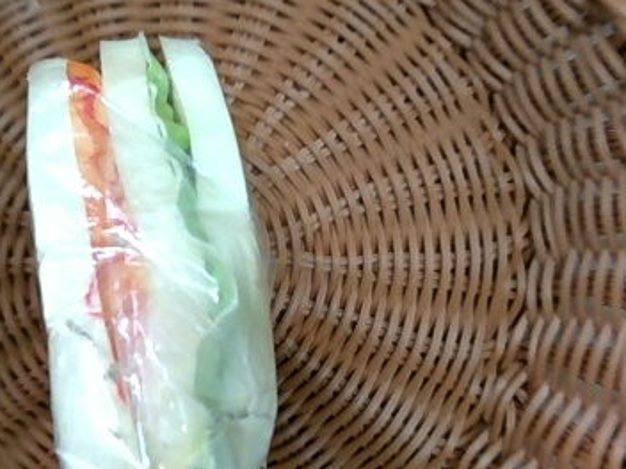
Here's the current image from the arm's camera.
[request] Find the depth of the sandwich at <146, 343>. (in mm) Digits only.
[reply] 124
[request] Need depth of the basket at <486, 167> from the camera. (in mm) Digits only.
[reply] 224
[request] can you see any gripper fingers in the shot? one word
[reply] no
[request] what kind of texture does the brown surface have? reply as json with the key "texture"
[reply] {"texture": "woven"}
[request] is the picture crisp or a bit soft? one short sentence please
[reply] the picture is a bit soft and lacks fine detail.
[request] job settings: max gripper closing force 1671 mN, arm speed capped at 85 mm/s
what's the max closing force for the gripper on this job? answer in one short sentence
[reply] the max closing force is 1671 mN.
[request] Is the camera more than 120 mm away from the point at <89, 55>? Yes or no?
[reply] Yes.
